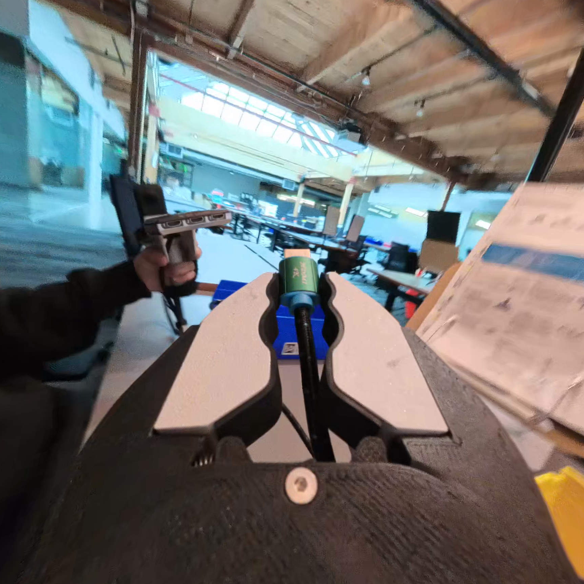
what is the distance from camera to the switch located at 190,221 minus the distance to the green plug located at 298,275
A. 13 cm B. 21 cm
Answer: B
camera to the spot at pixel 355,342 distance pls
A. 17 cm B. 33 cm C. 66 cm D. 9 cm
Answer: D
Check which of the spot at pixel 204,285 and the spot at pixel 50,190 is farther from the camera.
A. the spot at pixel 204,285 B. the spot at pixel 50,190
Answer: B
depth check: the spot at pixel 509,338 vs the spot at pixel 9,382, which is farther
A. the spot at pixel 509,338 B. the spot at pixel 9,382
Answer: A
I'd like to know the distance between the green plug located at 298,275 and the switch located at 190,221.
A. 55 cm B. 81 cm C. 38 cm D. 26 cm
Answer: D
How far is the spot at pixel 56,227 from where the picture was taken?
A. 812 cm B. 434 cm
Answer: B
